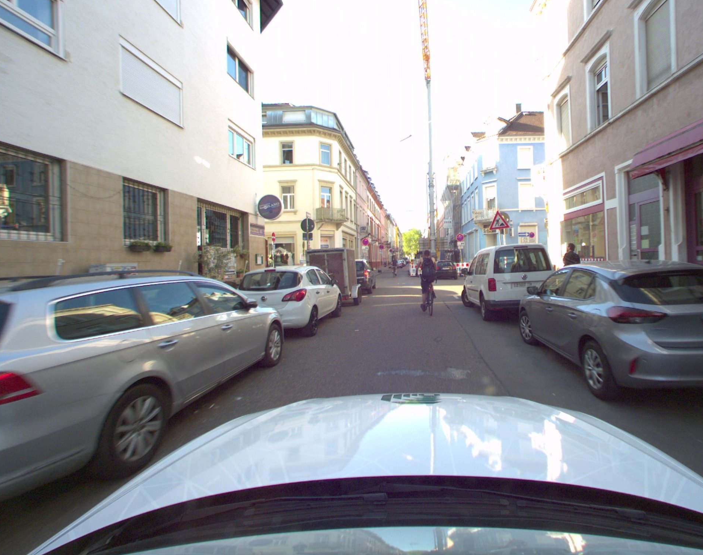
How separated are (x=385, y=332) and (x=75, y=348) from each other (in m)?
5.50

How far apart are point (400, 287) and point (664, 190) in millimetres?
13220

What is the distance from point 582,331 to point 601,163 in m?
8.54

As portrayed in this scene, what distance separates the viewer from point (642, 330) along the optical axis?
3.14m

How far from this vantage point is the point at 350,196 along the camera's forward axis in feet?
119

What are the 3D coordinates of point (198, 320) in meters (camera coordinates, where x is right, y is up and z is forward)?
(-1.50, -0.42, 3.95)

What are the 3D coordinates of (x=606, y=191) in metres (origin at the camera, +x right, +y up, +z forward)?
(7.46, 2.47, 9.37)

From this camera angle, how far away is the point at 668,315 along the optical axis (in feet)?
9.90

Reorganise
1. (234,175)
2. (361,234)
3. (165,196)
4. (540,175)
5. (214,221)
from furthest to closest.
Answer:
(361,234) → (540,175) → (234,175) → (214,221) → (165,196)

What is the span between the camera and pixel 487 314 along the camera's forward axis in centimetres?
839

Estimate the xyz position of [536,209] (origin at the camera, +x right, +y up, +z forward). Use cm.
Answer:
(1459, 526, 2618)

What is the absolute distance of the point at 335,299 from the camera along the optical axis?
383 inches

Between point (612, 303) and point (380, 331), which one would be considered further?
point (380, 331)

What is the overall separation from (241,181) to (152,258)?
5324mm

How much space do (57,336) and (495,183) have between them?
28.9 m

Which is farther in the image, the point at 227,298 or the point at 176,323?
the point at 227,298

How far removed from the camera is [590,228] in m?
13.0

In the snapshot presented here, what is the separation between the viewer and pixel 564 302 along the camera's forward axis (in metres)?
4.29

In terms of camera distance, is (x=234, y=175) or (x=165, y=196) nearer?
(x=165, y=196)

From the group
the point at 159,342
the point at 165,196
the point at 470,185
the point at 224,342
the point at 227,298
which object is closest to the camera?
the point at 159,342

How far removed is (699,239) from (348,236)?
29541mm

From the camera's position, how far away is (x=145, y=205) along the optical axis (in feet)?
32.5

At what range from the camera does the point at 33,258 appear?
22.0ft
